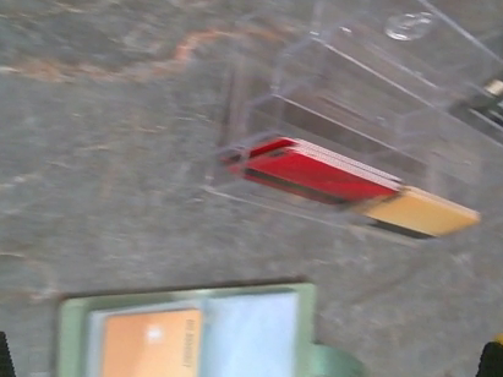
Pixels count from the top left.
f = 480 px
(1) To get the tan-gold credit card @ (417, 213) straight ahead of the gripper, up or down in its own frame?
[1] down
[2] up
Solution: 1
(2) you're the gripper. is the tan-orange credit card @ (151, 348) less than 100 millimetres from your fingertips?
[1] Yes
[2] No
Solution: 2
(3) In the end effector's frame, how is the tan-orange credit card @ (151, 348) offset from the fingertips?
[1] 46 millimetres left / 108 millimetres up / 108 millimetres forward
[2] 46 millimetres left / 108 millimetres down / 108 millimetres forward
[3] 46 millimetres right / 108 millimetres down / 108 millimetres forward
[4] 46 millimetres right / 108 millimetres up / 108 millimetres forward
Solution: 2
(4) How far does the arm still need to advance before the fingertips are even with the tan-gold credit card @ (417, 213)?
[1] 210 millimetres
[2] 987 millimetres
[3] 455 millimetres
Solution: 1
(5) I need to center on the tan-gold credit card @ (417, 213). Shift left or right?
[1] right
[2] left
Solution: 1
